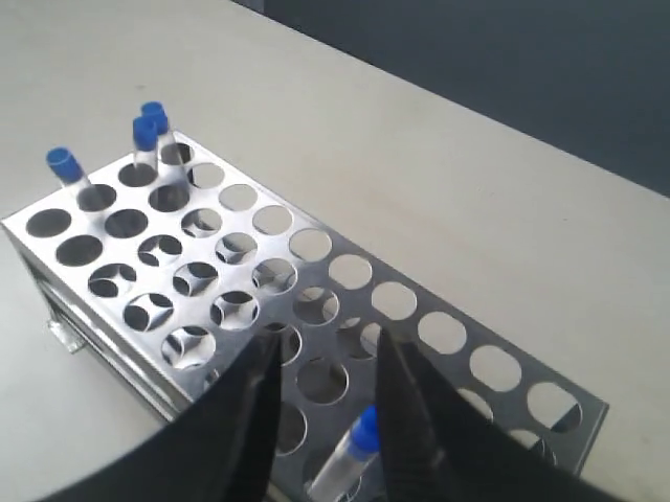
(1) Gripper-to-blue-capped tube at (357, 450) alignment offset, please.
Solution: 0.8 centimetres right and 5.0 centimetres down
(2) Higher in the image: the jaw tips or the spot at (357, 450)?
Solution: The jaw tips
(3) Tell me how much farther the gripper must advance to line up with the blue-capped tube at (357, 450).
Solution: About 2.7 centimetres
